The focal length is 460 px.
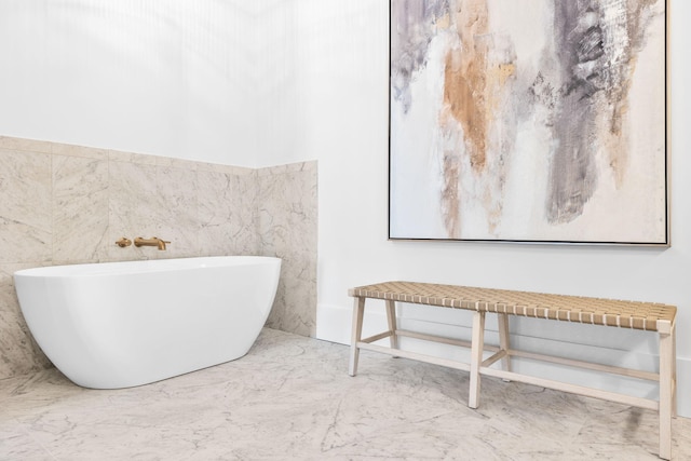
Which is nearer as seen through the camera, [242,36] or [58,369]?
[58,369]

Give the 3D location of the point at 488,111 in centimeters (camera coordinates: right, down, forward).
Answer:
(67, -56, 215)

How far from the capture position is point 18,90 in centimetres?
223

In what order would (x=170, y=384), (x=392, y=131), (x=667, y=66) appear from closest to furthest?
(x=667, y=66), (x=170, y=384), (x=392, y=131)

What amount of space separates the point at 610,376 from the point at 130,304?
2.01 m

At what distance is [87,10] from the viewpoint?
2.48m

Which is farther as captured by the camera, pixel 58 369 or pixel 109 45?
pixel 109 45

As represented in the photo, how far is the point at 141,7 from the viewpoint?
271 cm

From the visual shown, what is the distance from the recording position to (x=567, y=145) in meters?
1.93

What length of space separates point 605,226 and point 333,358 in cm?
145

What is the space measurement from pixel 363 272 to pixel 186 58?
178 centimetres

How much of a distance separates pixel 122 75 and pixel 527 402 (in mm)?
2680

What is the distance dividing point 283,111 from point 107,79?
3.55 ft

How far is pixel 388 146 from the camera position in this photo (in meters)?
2.53

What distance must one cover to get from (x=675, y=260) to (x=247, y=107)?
269 centimetres

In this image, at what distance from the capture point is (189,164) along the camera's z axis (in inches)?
115

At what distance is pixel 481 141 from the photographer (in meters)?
2.18

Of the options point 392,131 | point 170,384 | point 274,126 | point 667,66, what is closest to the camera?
point 667,66

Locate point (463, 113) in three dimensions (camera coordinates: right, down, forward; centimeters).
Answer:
(58, -57, 224)

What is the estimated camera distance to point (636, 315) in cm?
146

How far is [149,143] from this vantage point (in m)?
2.74

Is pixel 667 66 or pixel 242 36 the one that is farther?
pixel 242 36

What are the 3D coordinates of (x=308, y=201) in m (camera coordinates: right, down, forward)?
(-0.24, -0.19, 2.96)
